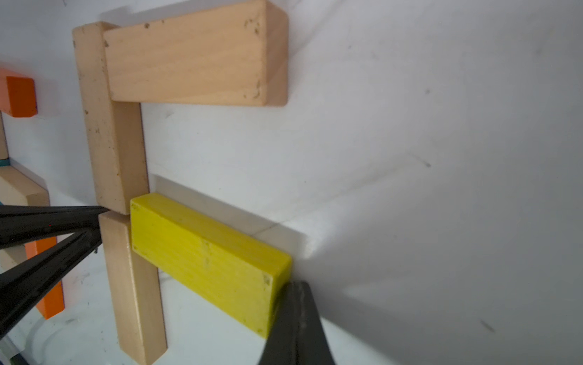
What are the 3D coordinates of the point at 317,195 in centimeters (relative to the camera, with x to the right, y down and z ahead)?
(0.9, 0.4, 8.6)

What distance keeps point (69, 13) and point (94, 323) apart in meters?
0.225

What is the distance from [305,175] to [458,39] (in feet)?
0.187

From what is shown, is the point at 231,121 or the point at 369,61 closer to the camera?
the point at 369,61

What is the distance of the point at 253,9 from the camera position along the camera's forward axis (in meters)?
0.065

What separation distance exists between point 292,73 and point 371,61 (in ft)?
0.085

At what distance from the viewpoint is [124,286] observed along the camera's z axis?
5.51 inches

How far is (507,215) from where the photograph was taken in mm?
62

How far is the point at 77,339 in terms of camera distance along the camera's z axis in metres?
0.245

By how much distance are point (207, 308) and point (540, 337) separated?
0.435 ft

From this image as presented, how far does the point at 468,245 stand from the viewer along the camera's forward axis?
68 mm

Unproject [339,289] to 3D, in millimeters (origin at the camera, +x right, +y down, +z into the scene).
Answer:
(18, 37, 92)

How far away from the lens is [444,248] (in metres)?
0.071

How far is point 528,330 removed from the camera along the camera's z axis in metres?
0.066

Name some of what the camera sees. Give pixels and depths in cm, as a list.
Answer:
- yellow rectangular wooden bar (206, 253): 9.7 cm

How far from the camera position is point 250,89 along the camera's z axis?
0.072m

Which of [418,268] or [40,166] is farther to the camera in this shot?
[40,166]

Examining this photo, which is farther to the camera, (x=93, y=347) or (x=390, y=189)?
(x=93, y=347)
